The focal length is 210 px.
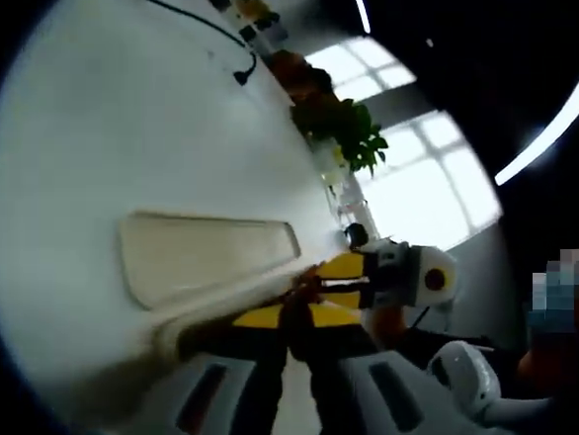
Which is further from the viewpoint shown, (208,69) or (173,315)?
(208,69)

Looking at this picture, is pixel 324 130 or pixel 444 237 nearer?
pixel 324 130

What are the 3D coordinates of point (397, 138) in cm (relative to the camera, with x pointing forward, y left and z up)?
(246.4, -150.8, 110.1)

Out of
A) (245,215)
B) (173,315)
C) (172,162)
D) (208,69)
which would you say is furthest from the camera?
(208,69)

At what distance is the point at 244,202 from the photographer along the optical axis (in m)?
0.212

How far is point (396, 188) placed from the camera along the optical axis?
244.8 cm

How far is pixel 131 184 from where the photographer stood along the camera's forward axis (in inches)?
3.72

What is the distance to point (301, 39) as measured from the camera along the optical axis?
10.703ft

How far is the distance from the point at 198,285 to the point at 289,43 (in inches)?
198.46

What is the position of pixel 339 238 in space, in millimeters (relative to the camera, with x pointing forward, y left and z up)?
(653, -161, -69)

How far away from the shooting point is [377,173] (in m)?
2.564

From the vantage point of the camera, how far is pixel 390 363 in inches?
2.10

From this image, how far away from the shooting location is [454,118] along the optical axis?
205.6 centimetres

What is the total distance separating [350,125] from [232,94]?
68.9 cm

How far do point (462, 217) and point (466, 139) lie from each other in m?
1.166

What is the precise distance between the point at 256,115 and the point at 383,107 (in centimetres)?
297.7

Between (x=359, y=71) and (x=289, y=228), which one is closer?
(x=289, y=228)

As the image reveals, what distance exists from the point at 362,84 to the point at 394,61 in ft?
2.965

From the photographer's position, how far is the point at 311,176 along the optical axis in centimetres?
64.4

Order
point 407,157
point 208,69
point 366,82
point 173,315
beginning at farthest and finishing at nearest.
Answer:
1. point 366,82
2. point 407,157
3. point 208,69
4. point 173,315

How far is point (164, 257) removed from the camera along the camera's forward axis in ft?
0.333

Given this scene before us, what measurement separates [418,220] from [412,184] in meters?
0.490

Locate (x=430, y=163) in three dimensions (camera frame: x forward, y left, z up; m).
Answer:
(2.264, -1.903, 0.728)
